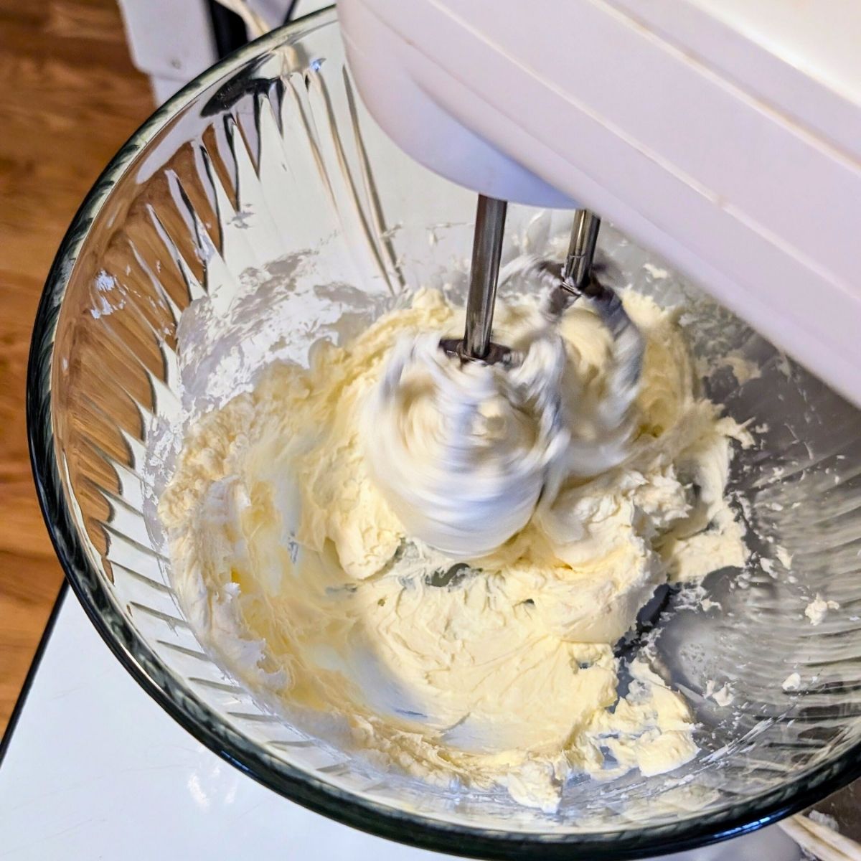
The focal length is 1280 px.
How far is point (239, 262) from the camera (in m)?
0.436
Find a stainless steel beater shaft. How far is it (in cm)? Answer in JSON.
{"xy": [483, 277], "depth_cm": 34.2}
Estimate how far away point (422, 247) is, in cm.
47.3
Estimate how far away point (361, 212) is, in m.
0.458
